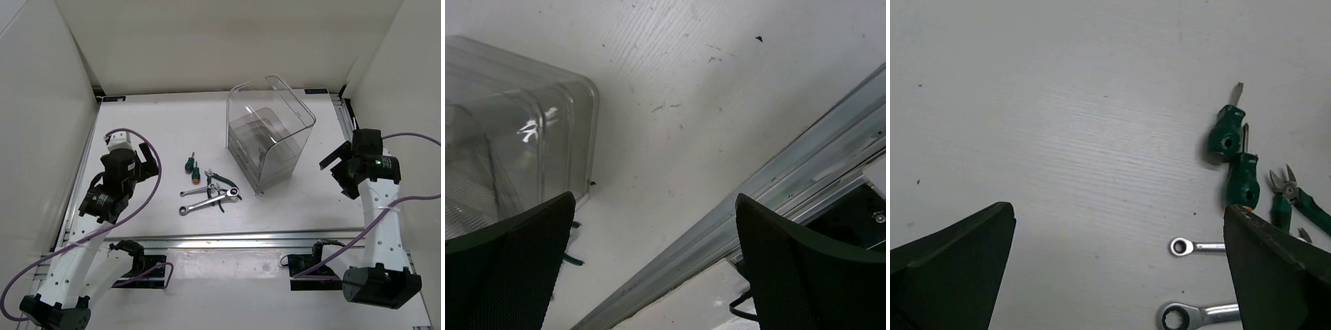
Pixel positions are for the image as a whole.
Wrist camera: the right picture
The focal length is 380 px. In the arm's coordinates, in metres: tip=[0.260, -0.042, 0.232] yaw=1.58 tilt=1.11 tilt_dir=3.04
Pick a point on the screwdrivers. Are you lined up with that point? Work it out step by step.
Screwdrivers: pixel (1235, 154)
Where the gripper would land if lowered vertically: (1073, 236)
Offset right in the picture ≈ 0.159 m
Offset up in the picture ≈ 0.084 m
Picture right, in the arm's axes = (cos(yaw), sin(yaw)) = (cos(1.58), sin(1.58)) = (-0.009, 1.000)
Picture up, in the arm's axes = (-sin(yaw), cos(yaw)) = (-1.000, -0.009)
Move = offset right × picture right + offset up × picture up = 0.159 × (-0.009, 1.000) + 0.084 × (-1.000, -0.009) = (-0.085, 0.158) m
Target = tip + move = (0.260, -0.042) + (-0.085, 0.158) = (0.175, 0.116) m
Length of the move = √((-0.085)² + 0.158²) = 0.179 m
Lined up (within 0.02 m)? 0.179 ≥ 0.02, so no
